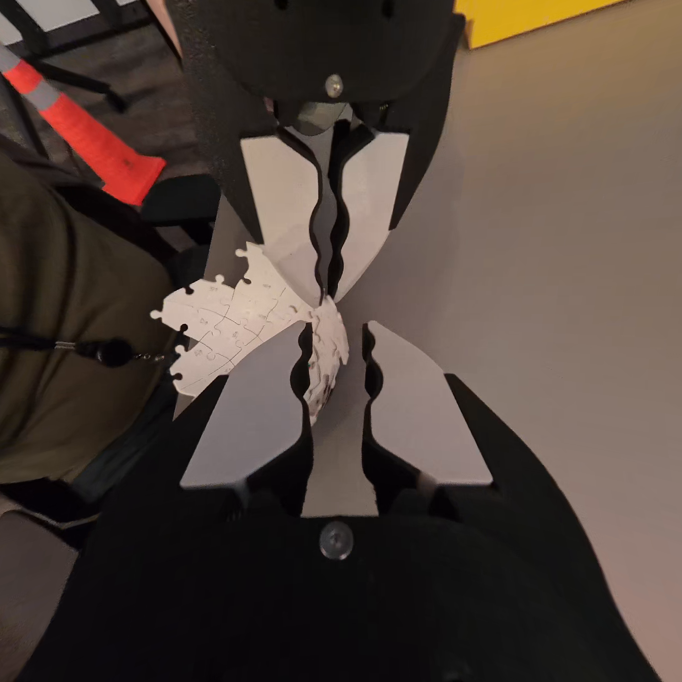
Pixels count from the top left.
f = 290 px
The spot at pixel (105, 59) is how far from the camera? 204.4 centimeters
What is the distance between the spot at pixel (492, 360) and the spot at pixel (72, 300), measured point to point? 39.9 centimeters
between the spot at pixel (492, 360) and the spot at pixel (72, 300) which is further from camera The spot at pixel (72, 300)
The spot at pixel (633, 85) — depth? 22.3 centimeters
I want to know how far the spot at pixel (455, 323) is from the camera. 20.2 centimeters
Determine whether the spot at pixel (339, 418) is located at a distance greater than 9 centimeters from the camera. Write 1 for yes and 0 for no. 1
